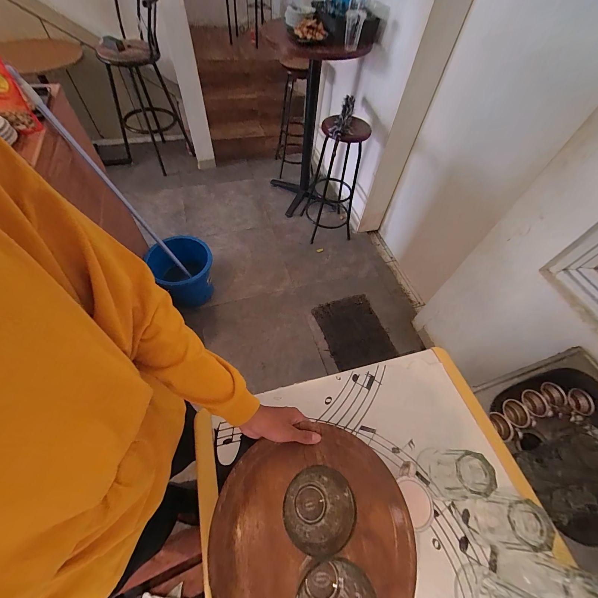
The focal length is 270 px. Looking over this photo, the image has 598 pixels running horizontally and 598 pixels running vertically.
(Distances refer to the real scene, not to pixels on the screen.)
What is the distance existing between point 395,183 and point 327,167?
0.778 meters

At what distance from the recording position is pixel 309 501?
428mm

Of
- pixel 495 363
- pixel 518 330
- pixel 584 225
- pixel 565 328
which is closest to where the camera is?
pixel 584 225

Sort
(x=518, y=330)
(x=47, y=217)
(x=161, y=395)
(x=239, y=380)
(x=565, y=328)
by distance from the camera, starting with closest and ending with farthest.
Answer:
(x=47, y=217), (x=239, y=380), (x=161, y=395), (x=565, y=328), (x=518, y=330)

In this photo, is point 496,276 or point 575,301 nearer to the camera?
point 575,301

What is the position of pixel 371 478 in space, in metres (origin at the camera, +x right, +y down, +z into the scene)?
(0.118, 0.295, 0.448)

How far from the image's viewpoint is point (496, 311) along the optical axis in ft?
3.787

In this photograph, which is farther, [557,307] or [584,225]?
[557,307]

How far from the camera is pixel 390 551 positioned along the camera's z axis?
40.1 centimetres

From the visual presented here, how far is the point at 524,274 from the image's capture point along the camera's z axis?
97.3 centimetres

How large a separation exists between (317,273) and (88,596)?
1.654 metres

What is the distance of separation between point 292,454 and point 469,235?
1888 millimetres

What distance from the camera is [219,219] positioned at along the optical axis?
2072 mm

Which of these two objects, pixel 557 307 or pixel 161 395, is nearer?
pixel 161 395

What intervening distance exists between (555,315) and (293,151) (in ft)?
7.499

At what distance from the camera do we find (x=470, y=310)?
1286mm

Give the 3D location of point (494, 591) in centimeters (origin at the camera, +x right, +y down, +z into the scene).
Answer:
(29.7, 44.5, 41.5)

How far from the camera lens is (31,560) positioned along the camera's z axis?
0.771 ft

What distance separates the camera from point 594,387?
0.812 metres

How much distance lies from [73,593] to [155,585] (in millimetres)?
540

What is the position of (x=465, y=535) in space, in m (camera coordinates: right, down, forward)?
(0.302, 0.428, 0.494)

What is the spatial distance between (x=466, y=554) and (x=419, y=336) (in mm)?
1192

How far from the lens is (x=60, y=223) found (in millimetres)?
246
